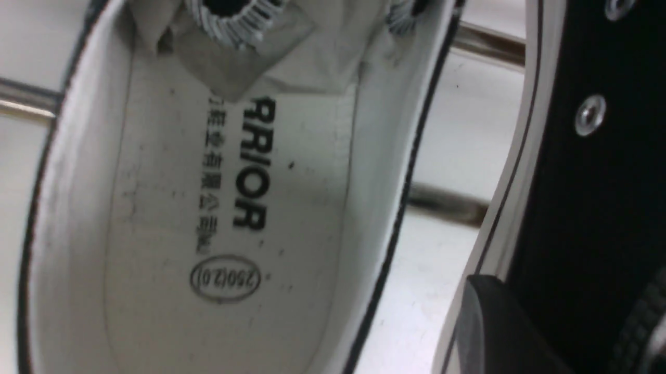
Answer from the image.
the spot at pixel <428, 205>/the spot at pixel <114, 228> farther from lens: spot at pixel <428, 205>
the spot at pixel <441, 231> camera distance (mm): 227
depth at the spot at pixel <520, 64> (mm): 251
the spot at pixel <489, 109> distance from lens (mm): 243
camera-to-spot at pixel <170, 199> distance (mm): 115
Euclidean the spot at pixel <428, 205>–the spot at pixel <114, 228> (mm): 152
